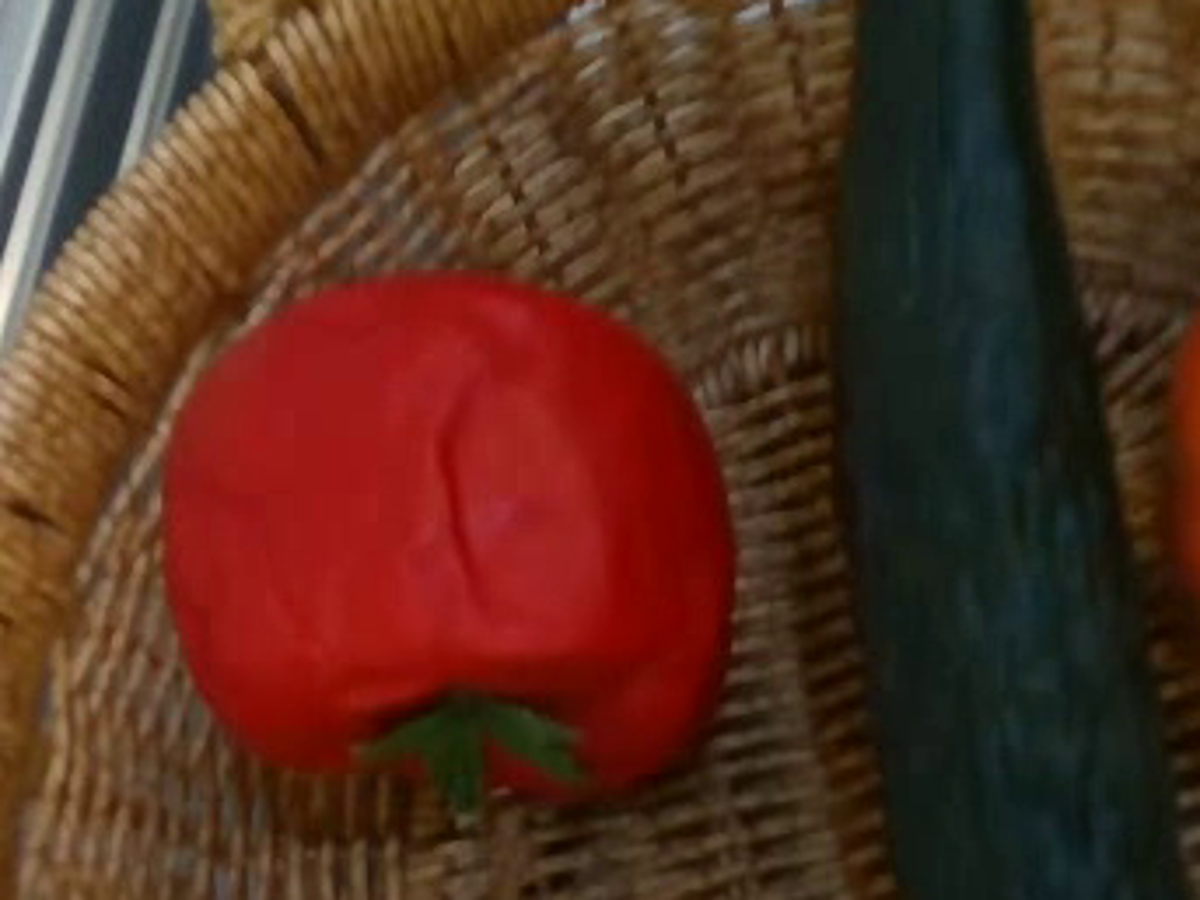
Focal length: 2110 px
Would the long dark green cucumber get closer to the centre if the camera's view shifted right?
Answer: Yes
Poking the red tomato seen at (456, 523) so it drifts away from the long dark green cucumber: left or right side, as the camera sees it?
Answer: Right
